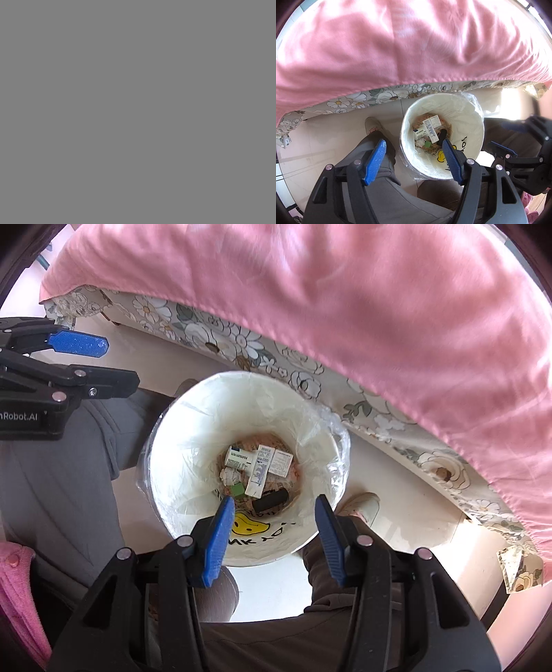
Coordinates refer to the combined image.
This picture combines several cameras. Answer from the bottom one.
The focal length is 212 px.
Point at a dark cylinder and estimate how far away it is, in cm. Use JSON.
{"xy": [271, 498], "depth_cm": 48.6}
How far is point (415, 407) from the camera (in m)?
0.140
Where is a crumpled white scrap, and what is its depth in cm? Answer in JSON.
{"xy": [229, 475], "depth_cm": 49.2}
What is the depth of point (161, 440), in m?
0.264
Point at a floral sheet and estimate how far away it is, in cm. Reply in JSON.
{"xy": [221, 338], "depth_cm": 24.7}
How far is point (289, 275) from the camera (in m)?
0.106
